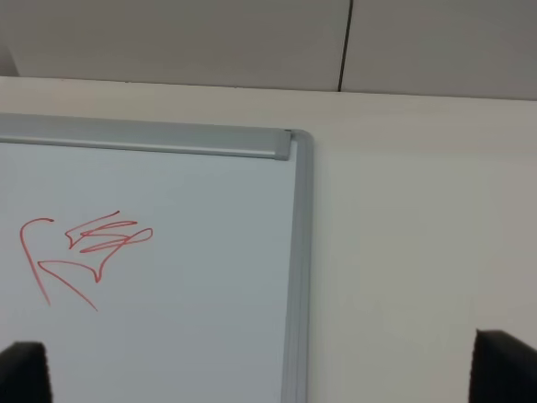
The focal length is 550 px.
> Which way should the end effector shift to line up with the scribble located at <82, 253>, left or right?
left
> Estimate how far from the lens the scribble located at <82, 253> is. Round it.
16 inches
